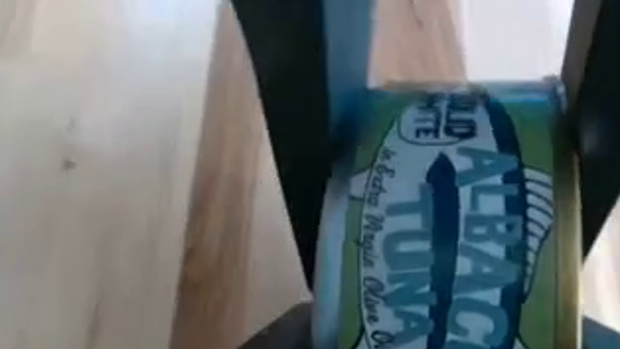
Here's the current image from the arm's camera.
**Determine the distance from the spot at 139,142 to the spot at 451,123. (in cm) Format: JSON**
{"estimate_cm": 10.9}

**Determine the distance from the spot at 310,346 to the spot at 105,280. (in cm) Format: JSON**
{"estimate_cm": 8.6}

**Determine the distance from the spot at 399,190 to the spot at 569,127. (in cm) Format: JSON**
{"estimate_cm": 2.5}

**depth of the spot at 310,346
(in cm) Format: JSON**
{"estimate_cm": 8.6}

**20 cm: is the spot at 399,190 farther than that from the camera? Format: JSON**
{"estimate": false}

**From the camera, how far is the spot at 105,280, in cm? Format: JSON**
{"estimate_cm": 15.6}

